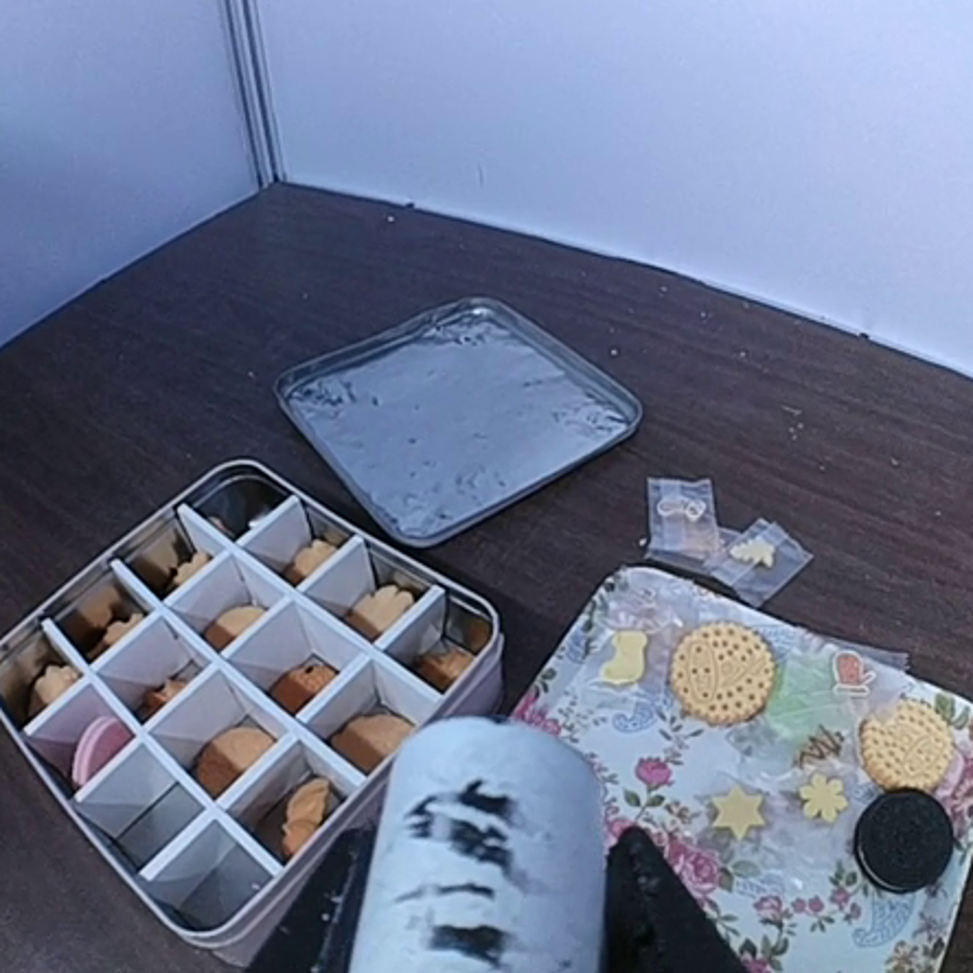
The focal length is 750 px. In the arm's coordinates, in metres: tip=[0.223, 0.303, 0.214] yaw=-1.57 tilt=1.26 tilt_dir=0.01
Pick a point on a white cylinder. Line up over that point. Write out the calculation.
White cylinder: pixel (483, 897)
Going straight down, the gripper lands at: (493, 861)
Error right in the image ≈ 0.001 m
Error up in the image ≈ -0.014 m
Image right, in the arm's axes = (cos(yaw), sin(yaw)) = (cos(-1.57), sin(-1.57)) = (0.001, -1.000)
Image up, in the arm's axes = (-sin(yaw), cos(yaw)) = (1.000, 0.001)
Move = error right × image right + error up × image up = 0.001 × (0.001, -1.000) + (-0.014) × (1.000, 0.001) = (-0.014, -0.001) m
New position = tip + move = (0.223, 0.303) + (-0.014, -0.001) = (0.209, 0.302) m
Length of the move = √((-0.014)² + (-0.001)²) = 0.014 m
Lined up to begin with (within 0.02 m)? 0.014 < 0.02, so yes
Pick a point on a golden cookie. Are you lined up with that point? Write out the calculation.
Golden cookie: pixel (722, 665)
Going straight down, the gripper lands at: (493, 861)
Error right in the image ≈ 0.094 m
Error up in the image ≈ 0.142 m
Image right, in the arm's axes = (cos(yaw), sin(yaw)) = (cos(-1.57), sin(-1.57)) = (0.001, -1.000)
Image up, in the arm's axes = (-sin(yaw), cos(yaw)) = (1.000, 0.001)
Move = error right × image right + error up × image up = 0.094 × (0.001, -1.000) + 0.142 × (1.000, 0.001) = (0.142, -0.094) m
New position = tip + move = (0.223, 0.303) + (0.142, -0.094) = (0.365, 0.209) m
Length of the move = √(0.142² + (-0.094)²) = 0.170 m
Lined up (within 0.02 m)? 0.170 ≥ 0.02, so no
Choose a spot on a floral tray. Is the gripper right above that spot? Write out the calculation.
Floral tray: pixel (785, 890)
Going straight down, the gripper lands at: (493, 861)
Error right in the image ≈ 0.108 m
Error up in the image ≈ 0.039 m (measured in the arm's xy plane; from this camera angle, the point appears below the landing spot)
Image right, in the arm's axes = (cos(yaw), sin(yaw)) = (cos(-1.57), sin(-1.57)) = (0.001, -1.000)
Image up, in the arm's axes = (-sin(yaw), cos(yaw)) = (1.000, 0.001)
Move = error right × image right + error up × image up = 0.108 × (0.001, -1.000) + 0.039 × (1.000, 0.001) = (0.039, -0.108) m
New position = tip + move = (0.223, 0.303) + (0.039, -0.108) = (0.262, 0.195) m
Length of the move = √(0.039² + (-0.108)²) = 0.115 m
Lined up (within 0.02 m)? 0.115 ≥ 0.02, so no
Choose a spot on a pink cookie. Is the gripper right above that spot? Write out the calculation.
Pink cookie: pixel (108, 733)
Going straight down, the gripper lands at: (493, 861)
Error right in the image ≈ -0.170 m
Error up in the image ≈ 0.097 m
Image right, in the arm's axes = (cos(yaw), sin(yaw)) = (cos(-1.57), sin(-1.57)) = (0.001, -1.000)
Image up, in the arm's axes = (-sin(yaw), cos(yaw)) = (1.000, 0.001)
Move = error right × image right + error up × image up = -0.170 × (0.001, -1.000) + 0.097 × (1.000, 0.001) = (0.097, 0.170) m
New position = tip + move = (0.223, 0.303) + (0.097, 0.170) = (0.320, 0.473) m
Length of the move = √(0.097² + 0.170²) = 0.196 m
Lined up (within 0.02 m)? 0.196 ≥ 0.02, so no
